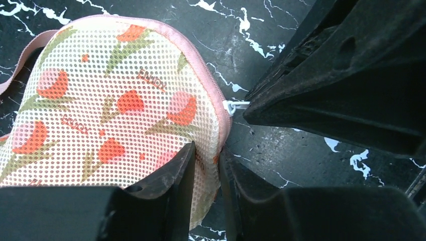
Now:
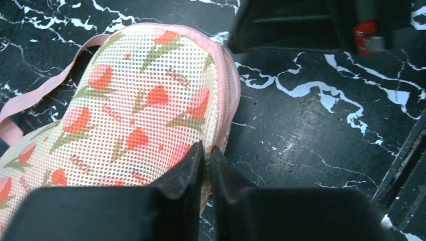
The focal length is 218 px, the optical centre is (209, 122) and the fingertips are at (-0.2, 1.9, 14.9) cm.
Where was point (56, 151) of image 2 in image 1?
[8, 178]
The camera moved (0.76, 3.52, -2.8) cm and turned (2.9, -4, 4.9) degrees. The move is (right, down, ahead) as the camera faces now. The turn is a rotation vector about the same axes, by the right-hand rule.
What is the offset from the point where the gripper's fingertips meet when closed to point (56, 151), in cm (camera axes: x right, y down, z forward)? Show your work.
Same point in image 1: (8, 178)
Lens distortion: small
Without the rotation = (8, 178) rotated by (-2.9, 4, -4.9) degrees = (37, 202)
Parallax in y = 202 - 151 = 51 px
Pixels from centre = 202 - 122 = 80 px
Depth = (focal length · move down - pixels from centre · move ahead) / parallax = (218 · 3.52 - 80 · (-2.8)) / 51 = (767.36 - (-224)) / 51 = 991.36 / 51 = 19.4 cm
Right of the camera ≈ -13.8 cm
Down from the camera ≈ 2.6 cm
Offset = (right, down, depth) - fingertips = (-13.8, 2.6, 19.4) - (-0.2, 1.9, 14.9) = (-13.6, 0.7, 4.5) cm
Between the fingers? no
